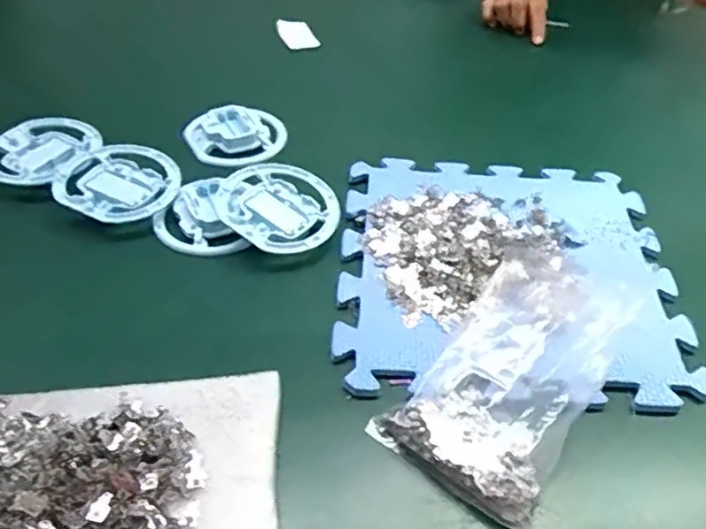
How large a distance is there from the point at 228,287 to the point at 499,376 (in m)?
0.279

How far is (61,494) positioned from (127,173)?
0.367m

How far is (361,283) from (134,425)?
8.35 inches

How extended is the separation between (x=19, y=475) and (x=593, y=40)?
92.6cm

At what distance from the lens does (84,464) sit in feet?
1.340

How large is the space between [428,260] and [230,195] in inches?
7.69

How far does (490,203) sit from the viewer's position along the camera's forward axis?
2.078 ft

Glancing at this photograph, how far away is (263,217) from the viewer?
620 millimetres

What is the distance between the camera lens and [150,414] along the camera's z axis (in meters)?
0.449

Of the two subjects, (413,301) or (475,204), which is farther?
(475,204)

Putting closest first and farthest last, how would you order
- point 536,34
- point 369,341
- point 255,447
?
point 255,447, point 369,341, point 536,34

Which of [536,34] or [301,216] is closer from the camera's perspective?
[301,216]

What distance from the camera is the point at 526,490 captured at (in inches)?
16.19

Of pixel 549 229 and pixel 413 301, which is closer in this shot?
pixel 413 301

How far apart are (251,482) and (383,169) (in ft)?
1.221

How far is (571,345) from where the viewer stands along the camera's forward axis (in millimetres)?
450

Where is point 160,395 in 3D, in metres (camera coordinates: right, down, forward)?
(-0.134, 0.092, 0.471)

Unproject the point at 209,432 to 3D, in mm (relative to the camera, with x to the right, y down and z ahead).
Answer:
(-97, 114, 452)

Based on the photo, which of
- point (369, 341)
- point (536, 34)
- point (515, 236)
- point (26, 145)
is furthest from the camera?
point (536, 34)

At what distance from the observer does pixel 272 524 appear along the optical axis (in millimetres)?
398

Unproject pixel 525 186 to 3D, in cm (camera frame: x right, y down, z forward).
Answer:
(17.6, -8.0, 66.0)

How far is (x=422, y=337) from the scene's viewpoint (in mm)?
513

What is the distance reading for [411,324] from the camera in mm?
524
